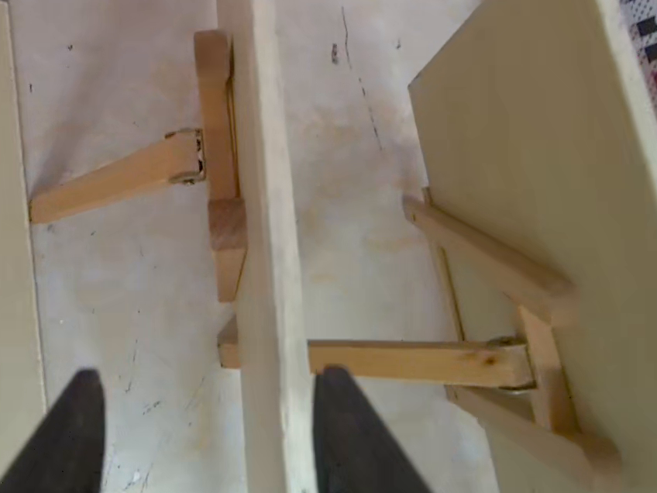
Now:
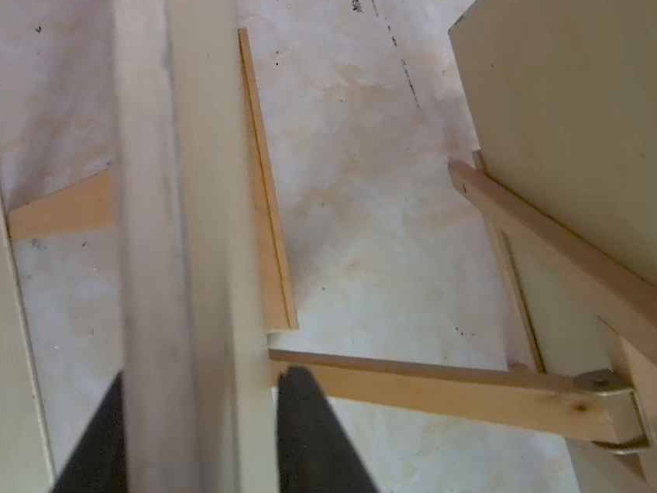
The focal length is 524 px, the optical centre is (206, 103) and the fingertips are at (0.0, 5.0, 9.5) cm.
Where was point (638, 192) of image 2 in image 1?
[532, 196]
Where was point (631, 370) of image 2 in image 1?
[525, 331]
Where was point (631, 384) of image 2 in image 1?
[526, 341]
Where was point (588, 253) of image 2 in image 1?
[501, 249]
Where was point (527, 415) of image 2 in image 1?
[452, 370]
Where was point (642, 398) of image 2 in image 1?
[533, 351]
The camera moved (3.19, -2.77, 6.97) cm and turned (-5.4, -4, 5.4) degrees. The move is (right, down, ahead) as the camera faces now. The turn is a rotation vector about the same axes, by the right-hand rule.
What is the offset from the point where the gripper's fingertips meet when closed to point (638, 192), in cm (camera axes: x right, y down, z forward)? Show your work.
In image 1: (532, 196)
Lens distortion: small
With the camera's turn undone = (532, 196) rotated by (5.4, 4, -5.4) degrees = (587, 115)
Shift in y = 115 - 192 = -77 px
Pixels from centre = 115 - 103 = 12 px
Depth = (focal length × move down - pixels from centre × move ahead) / shift = (524 × (-2.77) - 12 × 6.97) / (-77) = (-1451.48 - 83.64) / (-77) = -1535.12 / (-77) = 19.9 cm
Right of the camera ≈ 16.4 cm
Down from the camera ≈ 3.2 cm
From the fingertips = (right, down, depth) - fingertips = (16.4, 3.2, 19.9) - (0.0, 5.0, 9.5) = (16.4, -1.8, 10.4) cm
Is that point where the fingertips would close? no
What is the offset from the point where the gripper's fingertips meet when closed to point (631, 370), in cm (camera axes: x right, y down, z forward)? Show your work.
In image 1: (525, 331)
Lens distortion: small
With the camera's turn undone = (525, 331) rotated by (5.4, 4, -5.4) degrees = (584, 251)
Shift in y = 251 - 370 = -119 px
Pixels from centre = 251 - 103 = 148 px
Depth = (focal length × move down - pixels from centre × move ahead) / shift = (524 × (-2.77) - 148 × 6.97) / (-119) = (-1451.48 - 1031.56) / (-119) = -2483.04 / (-119) = 20.9 cm
Right of the camera ≈ 17.0 cm
Down from the camera ≈ 10.0 cm
From the fingertips = (right, down, depth) - fingertips = (17.0, 10.0, 20.9) - (0.0, 5.0, 9.5) = (17.0, 5.0, 11.4) cm
Is that point where the fingertips would close? no
